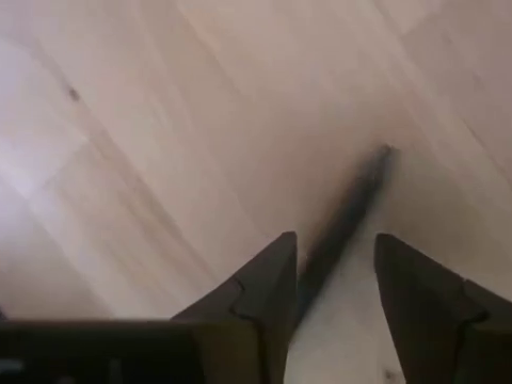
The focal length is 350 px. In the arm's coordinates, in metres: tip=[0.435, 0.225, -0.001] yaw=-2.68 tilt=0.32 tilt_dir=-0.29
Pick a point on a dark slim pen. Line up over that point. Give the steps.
Dark slim pen: pixel (358, 203)
Going straight down, the gripper lands at: (340, 247)
Offset right in the picture ≈ 0.006 m
Offset up in the picture ≈ 0.015 m
Picture right, in the arm's axes = (cos(yaw), sin(yaw)) = (cos(-2.68), sin(-2.68)) = (-0.895, -0.445)
Picture up, in the arm's axes = (-sin(yaw), cos(yaw)) = (0.445, -0.895)
Move = offset right × picture right + offset up × picture up = 0.006 × (-0.895, -0.445) + 0.015 × (0.445, -0.895) = (0.001, -0.016) m
Target = tip + move = (0.435, 0.225) + (0.001, -0.016) = (0.436, 0.209) m
Length of the move = √(0.001² + (-0.016)²) = 0.016 m
Lined up already (within 0.02 m)? 0.016 < 0.02, so yes
